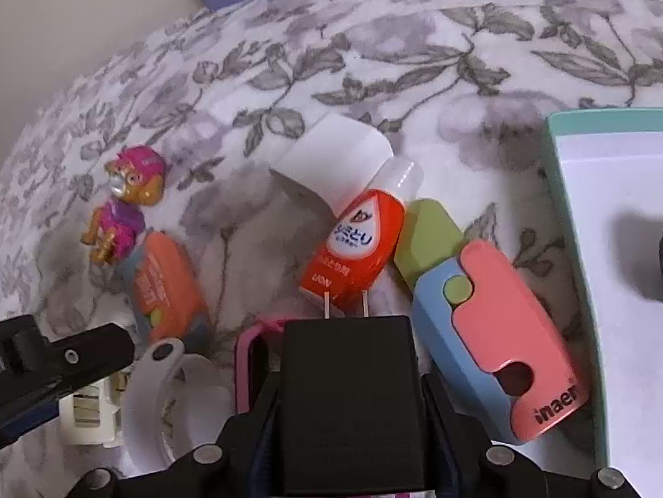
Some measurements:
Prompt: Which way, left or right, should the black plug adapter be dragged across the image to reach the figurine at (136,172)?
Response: left

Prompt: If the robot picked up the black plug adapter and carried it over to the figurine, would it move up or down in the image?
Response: up

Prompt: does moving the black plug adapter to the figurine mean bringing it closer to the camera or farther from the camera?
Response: farther

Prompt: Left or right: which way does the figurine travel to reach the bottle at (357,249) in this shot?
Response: right

